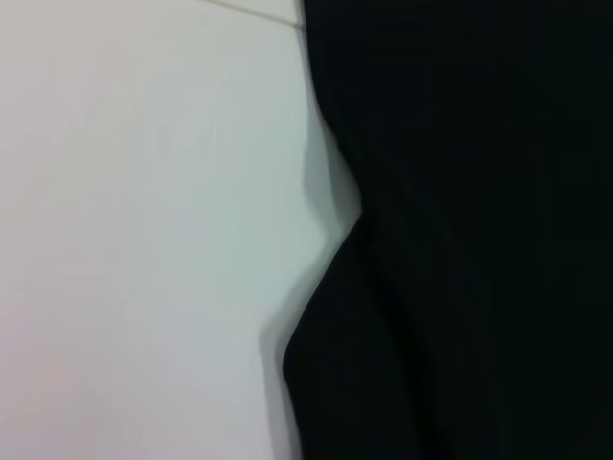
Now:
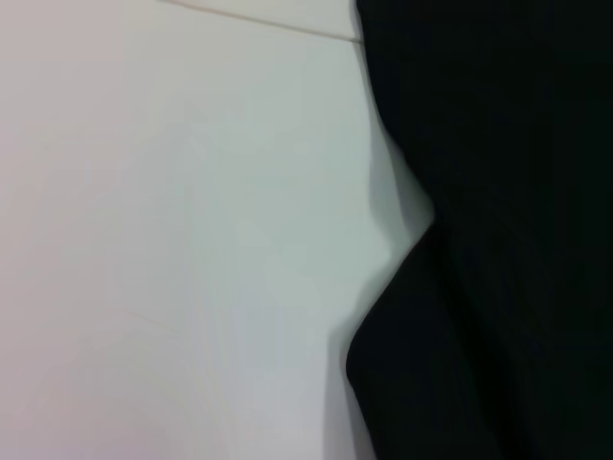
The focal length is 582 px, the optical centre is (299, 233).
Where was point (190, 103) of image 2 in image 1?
[118, 77]
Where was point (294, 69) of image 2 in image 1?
[232, 50]
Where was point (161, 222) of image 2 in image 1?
[78, 198]
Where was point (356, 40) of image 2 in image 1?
[298, 26]
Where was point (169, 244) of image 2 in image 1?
[85, 222]
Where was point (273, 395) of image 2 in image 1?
[190, 382]
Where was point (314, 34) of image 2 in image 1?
[255, 16]
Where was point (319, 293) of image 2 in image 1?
[245, 279]
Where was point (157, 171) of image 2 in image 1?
[77, 144]
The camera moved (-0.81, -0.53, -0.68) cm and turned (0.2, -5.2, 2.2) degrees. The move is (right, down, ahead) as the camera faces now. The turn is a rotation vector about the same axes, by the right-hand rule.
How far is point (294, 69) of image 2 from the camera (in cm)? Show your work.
Match in image 1: (232, 50)
Lens distortion: small
Corrected for the turn = (232, 50) rotated by (-0.2, 5.2, -2.2) degrees = (278, 55)
Parallax in x = 278 - 294 = -16 px
Pixels from centre = 278 - 299 = -21 px
Depth = (focal length · move right - pixels from centre · move ahead) / parallax = (582 · (-0.81) - (-21) · (-0.68)) / (-16) = (-471.42 - 14.28) / (-16) = -485.7 / (-16) = 30.4 cm
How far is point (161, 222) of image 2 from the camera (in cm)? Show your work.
Match in image 1: (78, 198)
Lens distortion: small
Corrected for the turn = (78, 198) rotated by (-0.2, 5.2, -2.2) degrees = (136, 208)
Parallax in x = 136 - 161 = -25 px
Pixels from centre = 136 - 299 = -163 px
Depth = (focal length · move right - pixels from centre · move ahead) / parallax = (582 · (-0.81) - (-163) · (-0.68)) / (-25) = (-471.42 - 110.84) / (-25) = -582.26 / (-25) = 23.3 cm
